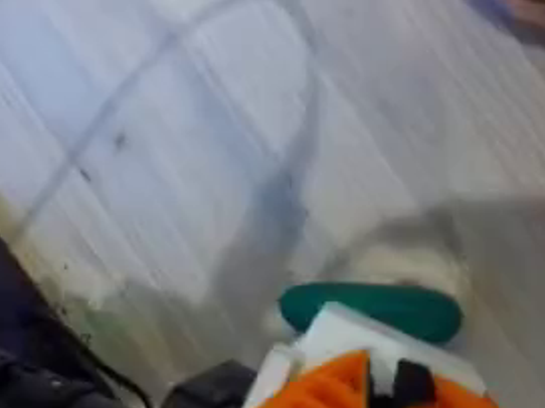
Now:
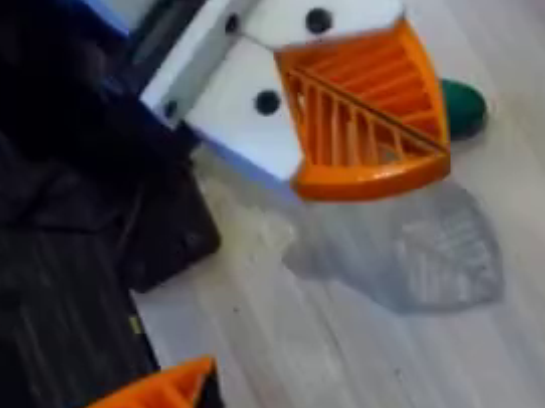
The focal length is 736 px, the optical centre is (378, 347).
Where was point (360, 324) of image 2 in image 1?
out of view
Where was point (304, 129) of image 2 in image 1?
out of view
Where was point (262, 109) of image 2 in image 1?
out of view
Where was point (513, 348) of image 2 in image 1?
out of view
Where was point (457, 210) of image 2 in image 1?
out of view
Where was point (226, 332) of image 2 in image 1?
out of view
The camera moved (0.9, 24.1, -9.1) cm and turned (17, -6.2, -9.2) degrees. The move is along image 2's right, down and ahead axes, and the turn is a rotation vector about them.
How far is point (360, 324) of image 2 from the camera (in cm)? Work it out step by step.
In image 1: out of view, so can't triangulate
Depth by eye ≈ 44.2 cm
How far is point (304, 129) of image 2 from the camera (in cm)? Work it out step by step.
In image 1: out of view, so can't triangulate
Depth by eye ≈ 27.7 cm
